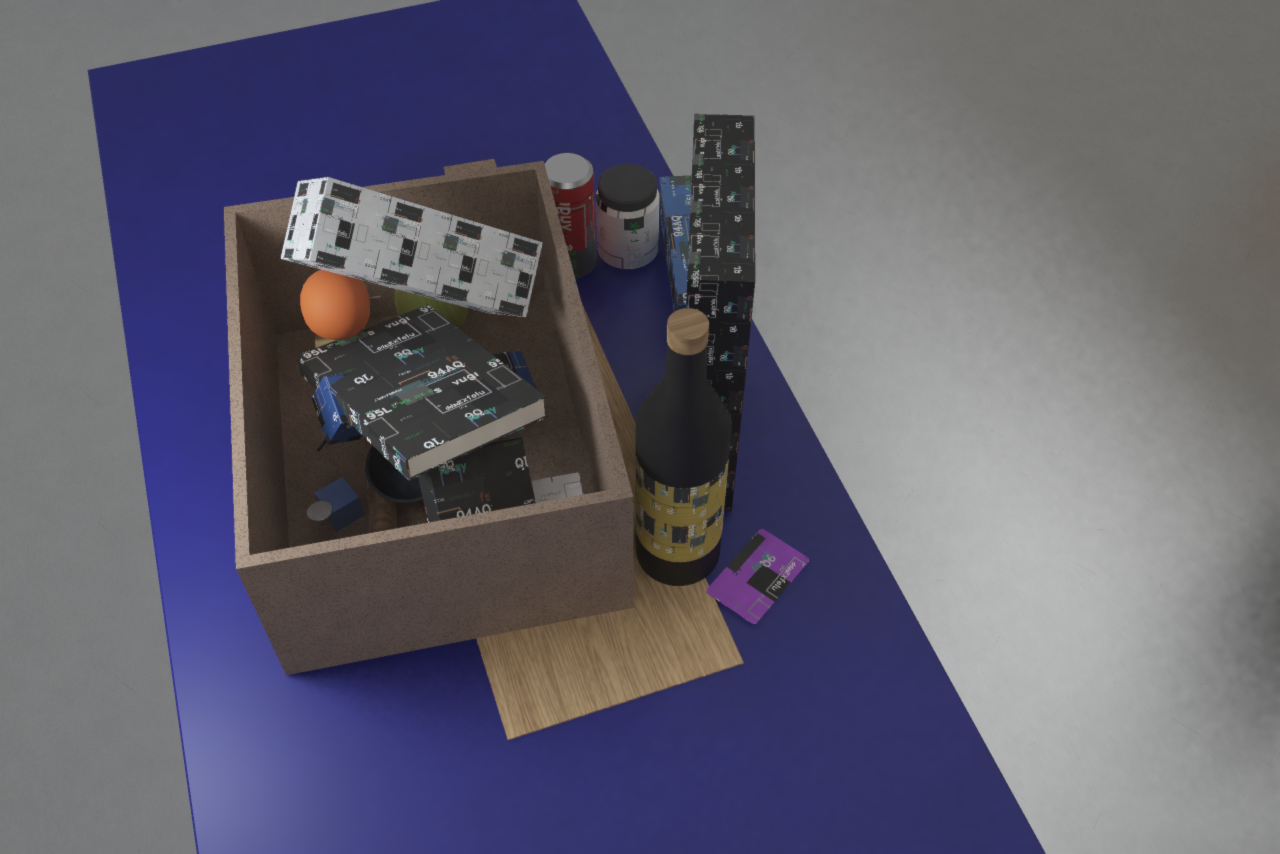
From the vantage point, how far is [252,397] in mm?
1094

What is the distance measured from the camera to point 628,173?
1.32 meters

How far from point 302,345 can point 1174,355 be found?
184.8cm

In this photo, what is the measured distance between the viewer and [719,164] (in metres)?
1.02

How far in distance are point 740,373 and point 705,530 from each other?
140 millimetres

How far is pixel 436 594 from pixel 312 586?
0.330 ft

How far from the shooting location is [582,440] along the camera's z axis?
1217 millimetres

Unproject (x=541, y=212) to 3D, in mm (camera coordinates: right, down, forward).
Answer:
(-95, -206, 1229)

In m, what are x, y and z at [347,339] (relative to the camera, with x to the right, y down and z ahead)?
(-0.263, -0.079, 1.153)

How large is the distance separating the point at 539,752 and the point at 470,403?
291 mm

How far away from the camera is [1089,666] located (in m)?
2.10

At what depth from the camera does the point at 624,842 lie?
99.4 centimetres

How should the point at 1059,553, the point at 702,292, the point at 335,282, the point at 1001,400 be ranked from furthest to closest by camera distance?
the point at 1001,400
the point at 1059,553
the point at 335,282
the point at 702,292

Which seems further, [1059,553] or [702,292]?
[1059,553]

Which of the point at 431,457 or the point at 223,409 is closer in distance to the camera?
the point at 431,457

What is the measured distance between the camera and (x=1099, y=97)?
3.01 m

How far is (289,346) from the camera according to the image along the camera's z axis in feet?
4.27
